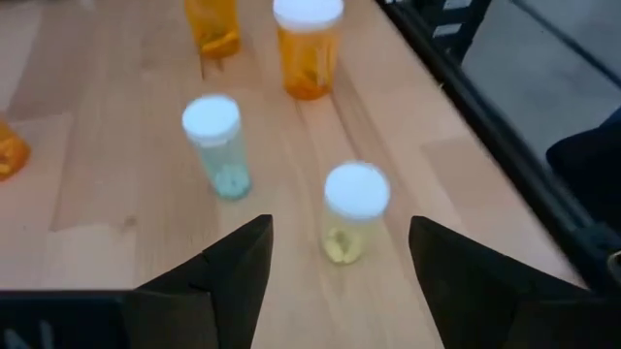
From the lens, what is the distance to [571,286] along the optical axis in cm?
6.1

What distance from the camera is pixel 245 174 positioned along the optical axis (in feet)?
0.605

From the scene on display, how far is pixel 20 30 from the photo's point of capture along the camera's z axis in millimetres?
285

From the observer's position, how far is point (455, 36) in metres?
0.518

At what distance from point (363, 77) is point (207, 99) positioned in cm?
15.2

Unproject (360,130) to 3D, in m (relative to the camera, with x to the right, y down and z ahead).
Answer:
(0.034, -0.034, 0.228)

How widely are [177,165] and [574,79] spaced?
1.968m

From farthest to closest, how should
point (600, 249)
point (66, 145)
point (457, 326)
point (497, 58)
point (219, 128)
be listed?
1. point (497, 58)
2. point (66, 145)
3. point (600, 249)
4. point (219, 128)
5. point (457, 326)

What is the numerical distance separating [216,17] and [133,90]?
87 mm

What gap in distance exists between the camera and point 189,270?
6.7 centimetres

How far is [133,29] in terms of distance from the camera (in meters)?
0.293

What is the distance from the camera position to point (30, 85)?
244mm

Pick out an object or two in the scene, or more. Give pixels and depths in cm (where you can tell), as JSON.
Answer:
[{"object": "pale yellow bottle", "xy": [350, 212], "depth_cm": 12.3}, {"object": "clear bluish bottle", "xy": [218, 145]}]

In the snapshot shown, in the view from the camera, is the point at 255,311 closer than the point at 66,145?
Yes

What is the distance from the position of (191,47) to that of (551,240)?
0.308 meters

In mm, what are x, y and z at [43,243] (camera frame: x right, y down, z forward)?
(-149, 36, 171)

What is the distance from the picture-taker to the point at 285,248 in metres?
0.174

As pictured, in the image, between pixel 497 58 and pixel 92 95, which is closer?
pixel 92 95
